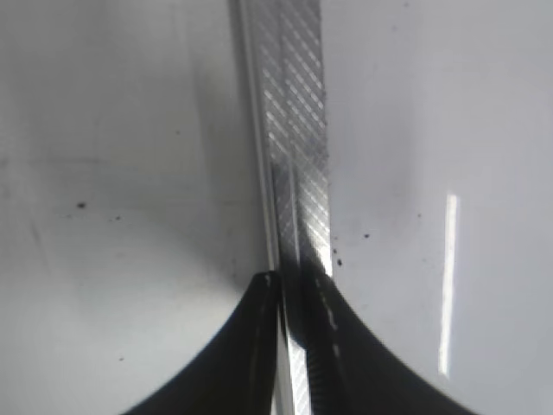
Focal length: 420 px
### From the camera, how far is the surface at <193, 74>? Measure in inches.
3.8 inches

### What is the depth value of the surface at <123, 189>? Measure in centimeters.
10.5 centimeters

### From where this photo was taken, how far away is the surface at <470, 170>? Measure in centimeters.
12.6 centimeters

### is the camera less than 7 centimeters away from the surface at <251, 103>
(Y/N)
N

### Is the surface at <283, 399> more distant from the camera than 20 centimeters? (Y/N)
N

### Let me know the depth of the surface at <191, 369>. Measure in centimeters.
7.4 centimeters

